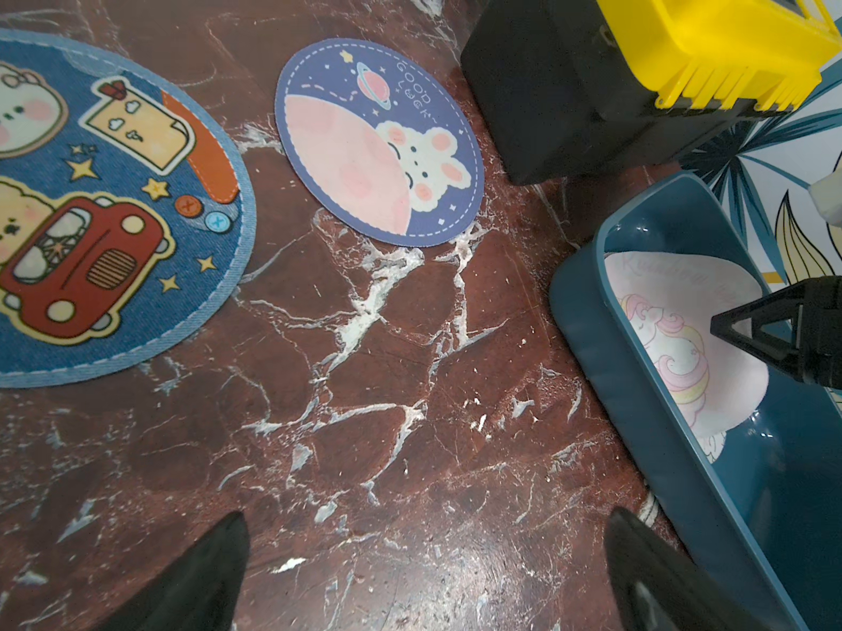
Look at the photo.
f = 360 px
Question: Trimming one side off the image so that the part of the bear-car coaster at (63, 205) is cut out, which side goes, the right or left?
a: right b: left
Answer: b: left

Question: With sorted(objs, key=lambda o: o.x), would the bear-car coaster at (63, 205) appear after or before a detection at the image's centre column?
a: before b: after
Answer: a: before

